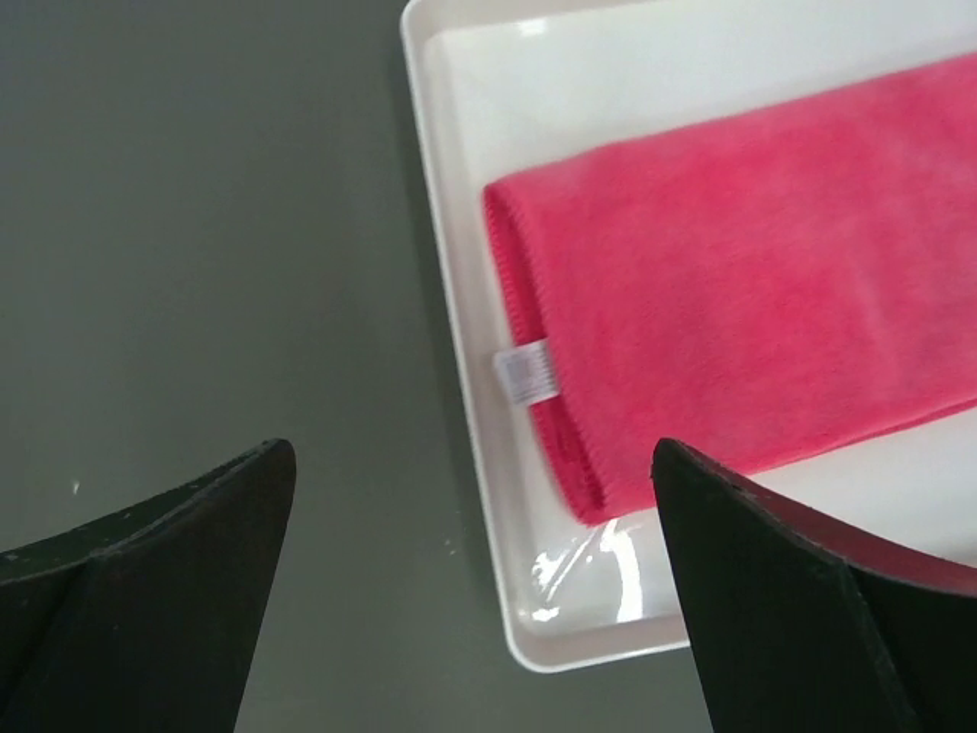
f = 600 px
How far to the side of the end effector does the white tray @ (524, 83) lie?
(A) 0.021 m left (B) 0.021 m right
(B) 0.021 m right
For alignment with the white tag, would you move the gripper left or right?
(A) right (B) left
(A) right
Teleop check — nudging the hand 0.04 m forward, would it still be short of the white tag?
(A) No (B) Yes
(B) Yes
